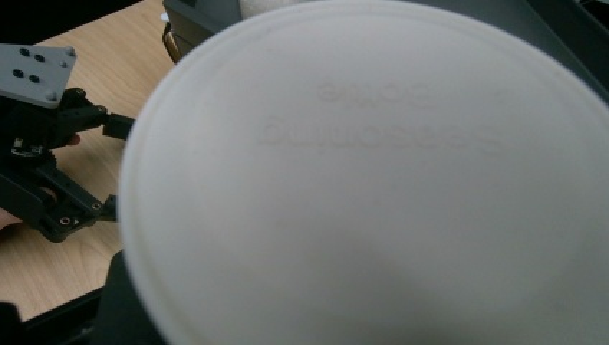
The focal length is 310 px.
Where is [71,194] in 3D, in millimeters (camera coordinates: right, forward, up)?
(-148, 196, -14)

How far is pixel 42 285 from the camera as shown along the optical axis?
0.207 metres

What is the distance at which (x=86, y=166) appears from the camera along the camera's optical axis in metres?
0.268

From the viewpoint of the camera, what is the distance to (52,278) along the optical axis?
0.210 m

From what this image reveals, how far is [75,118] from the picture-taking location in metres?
0.235

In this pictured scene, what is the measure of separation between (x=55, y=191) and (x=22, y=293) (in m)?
0.073

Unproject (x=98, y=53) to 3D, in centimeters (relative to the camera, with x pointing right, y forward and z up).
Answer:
(-24.8, 37.4, 14.3)

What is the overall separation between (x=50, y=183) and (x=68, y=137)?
0.068 metres

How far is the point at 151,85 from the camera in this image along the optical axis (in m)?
0.340

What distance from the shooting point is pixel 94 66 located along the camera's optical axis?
0.360m

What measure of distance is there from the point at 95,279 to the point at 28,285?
0.150 feet

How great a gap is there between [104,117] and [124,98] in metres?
0.077

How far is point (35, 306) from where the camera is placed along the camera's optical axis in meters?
0.199

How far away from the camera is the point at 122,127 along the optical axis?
0.267m

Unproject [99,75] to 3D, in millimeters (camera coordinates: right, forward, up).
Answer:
(-231, 351, 109)

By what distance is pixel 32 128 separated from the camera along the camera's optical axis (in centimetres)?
19.3
